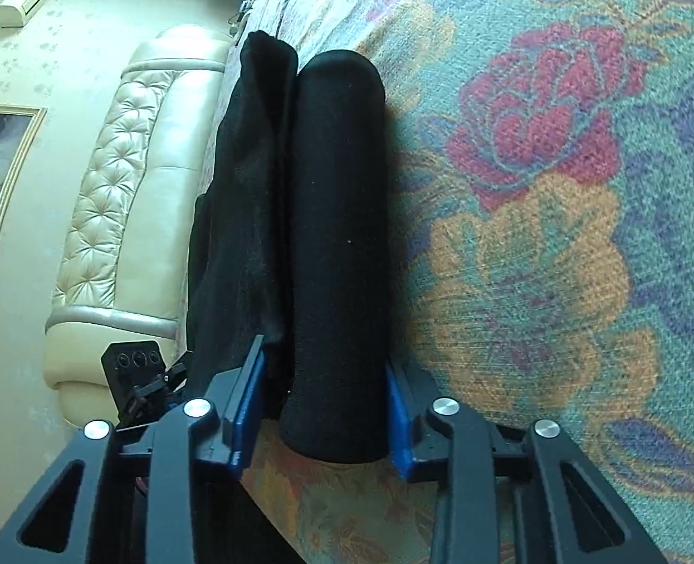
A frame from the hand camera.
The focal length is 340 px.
Comparing how far the cream tufted headboard at pixel (128, 209) and the pants at pixel (340, 231) are from the camera, the farther is the cream tufted headboard.
The direct distance between the cream tufted headboard at pixel (128, 209) and the spot at (82, 47) works out to 158 cm.
The scene depth at the spot at (186, 30) is 143 cm.
The camera's distance to the spot at (99, 506) comes out to 4 cm.
